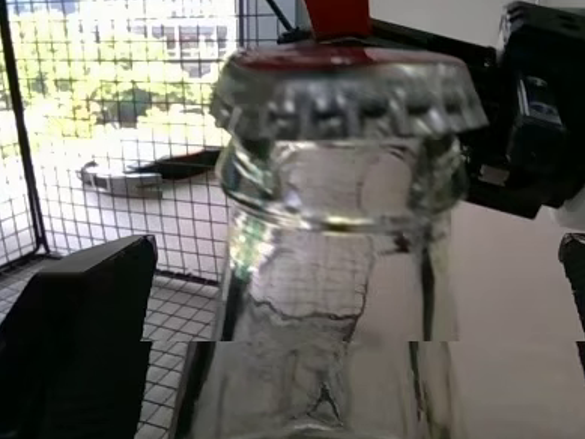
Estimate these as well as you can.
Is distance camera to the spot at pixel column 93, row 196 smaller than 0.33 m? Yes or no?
No

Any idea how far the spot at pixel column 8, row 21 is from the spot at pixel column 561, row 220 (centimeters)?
Around 36.6 cm, point to point.

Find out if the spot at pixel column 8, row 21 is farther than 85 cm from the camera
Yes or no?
No

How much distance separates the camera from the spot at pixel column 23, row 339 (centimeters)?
Close to 6.5 cm.

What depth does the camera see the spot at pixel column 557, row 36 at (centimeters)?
14.2 cm, roughly.

